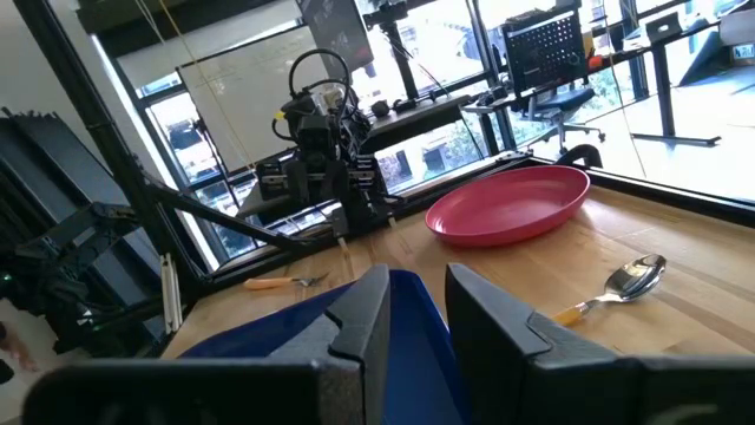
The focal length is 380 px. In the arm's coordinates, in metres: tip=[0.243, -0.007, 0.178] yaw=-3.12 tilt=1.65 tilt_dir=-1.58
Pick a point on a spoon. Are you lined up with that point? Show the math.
Spoon: pixel (635, 278)
Where the gripper would land if lowered vertically: below the picture
Gap right in the picture ≈ 0.175 m
Gap up in the picture ≈ 0.221 m
Picture right, in the arm's axes = (cos(yaw), sin(yaw)) = (cos(-3.12), sin(-3.12)) = (-1.000, -0.022)
Picture up, in the arm's axes = (-sin(yaw), cos(yaw)) = (0.022, -1.000)
Move = gap right × picture right + gap up × picture up = 0.175 × (-1.000, -0.022) + 0.221 × (0.022, -1.000) = (-0.170, -0.225) m
Goal = tip + move = (0.243, -0.007) + (-0.170, -0.225) = (0.073, -0.232) m
Distance to move = √((-0.170)² + (-0.225)²) = 0.282 m
Lined up (within 0.02 m)? 0.282 ≥ 0.02, so no
